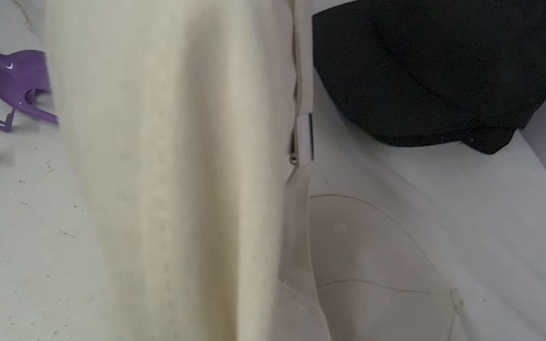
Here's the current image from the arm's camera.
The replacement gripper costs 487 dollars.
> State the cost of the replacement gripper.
487 dollars
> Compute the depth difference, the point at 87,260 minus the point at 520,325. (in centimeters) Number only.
-5.5
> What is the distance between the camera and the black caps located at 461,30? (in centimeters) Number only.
37.8
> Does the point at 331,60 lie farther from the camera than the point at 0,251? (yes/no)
Yes.
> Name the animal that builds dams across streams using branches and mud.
The beaver builds dams from branches and mud.
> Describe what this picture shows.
A blurry piece of cream fabric fills much of the foreground, with a black cap, a beige cap-like item and a purple plastic object on a pale surface around it.
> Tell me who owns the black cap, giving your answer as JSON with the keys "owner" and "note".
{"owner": null, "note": "The photo can't show who owns the black cap."}
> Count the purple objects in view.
One purple object
